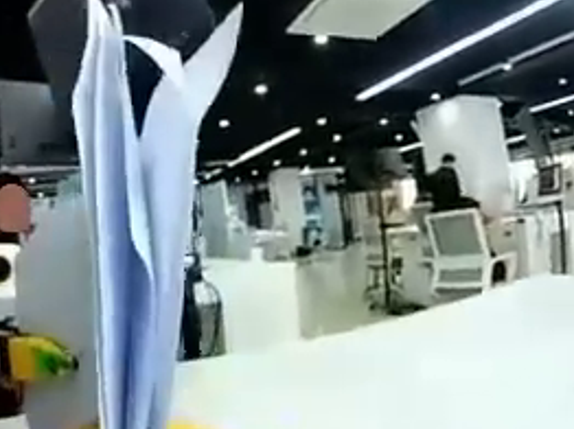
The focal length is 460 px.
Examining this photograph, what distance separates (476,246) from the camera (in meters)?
2.842

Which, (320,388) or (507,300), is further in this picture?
(507,300)

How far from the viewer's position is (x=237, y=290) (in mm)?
2137

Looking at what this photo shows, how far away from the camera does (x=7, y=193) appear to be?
73.91 inches

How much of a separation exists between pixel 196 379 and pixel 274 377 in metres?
0.102

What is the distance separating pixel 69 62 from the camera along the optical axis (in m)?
0.965

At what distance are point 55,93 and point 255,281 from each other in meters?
1.357

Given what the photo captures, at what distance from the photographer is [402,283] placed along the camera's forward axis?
4.695 m

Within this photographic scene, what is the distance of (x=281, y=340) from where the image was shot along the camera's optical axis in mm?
2167

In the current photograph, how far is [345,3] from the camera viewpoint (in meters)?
3.217

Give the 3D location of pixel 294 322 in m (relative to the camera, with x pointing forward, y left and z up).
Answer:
(2.198, -0.052, -0.516)

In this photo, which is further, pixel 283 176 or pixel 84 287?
pixel 283 176

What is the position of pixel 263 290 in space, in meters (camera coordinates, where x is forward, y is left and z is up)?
(2.169, 0.102, -0.354)

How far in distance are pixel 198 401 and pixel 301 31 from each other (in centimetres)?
358.7

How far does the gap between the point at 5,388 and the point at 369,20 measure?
149.65 inches

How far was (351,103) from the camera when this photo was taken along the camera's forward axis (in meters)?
5.824

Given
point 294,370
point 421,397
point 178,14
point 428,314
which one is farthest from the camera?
point 428,314

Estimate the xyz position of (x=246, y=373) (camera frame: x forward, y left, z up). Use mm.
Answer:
(585, 45, -208)

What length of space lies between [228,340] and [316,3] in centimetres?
245.1

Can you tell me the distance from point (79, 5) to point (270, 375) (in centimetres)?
85.3

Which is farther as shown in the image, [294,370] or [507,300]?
[507,300]

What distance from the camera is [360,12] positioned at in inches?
132.47

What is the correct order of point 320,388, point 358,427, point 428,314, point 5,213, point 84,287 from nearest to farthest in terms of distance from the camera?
point 84,287 → point 358,427 → point 320,388 → point 428,314 → point 5,213
